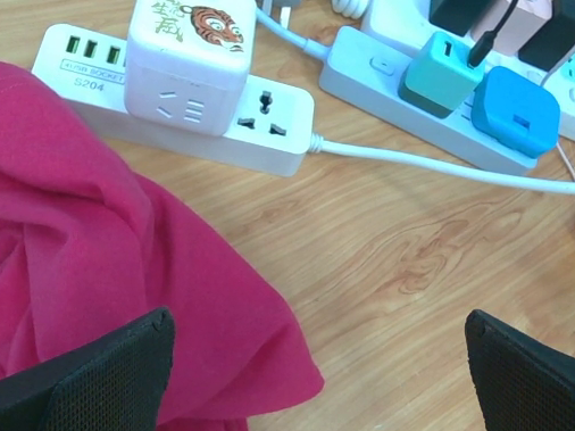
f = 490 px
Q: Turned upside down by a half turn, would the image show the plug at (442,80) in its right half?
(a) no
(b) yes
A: (a)
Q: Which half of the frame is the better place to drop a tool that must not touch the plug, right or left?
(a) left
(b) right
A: (a)
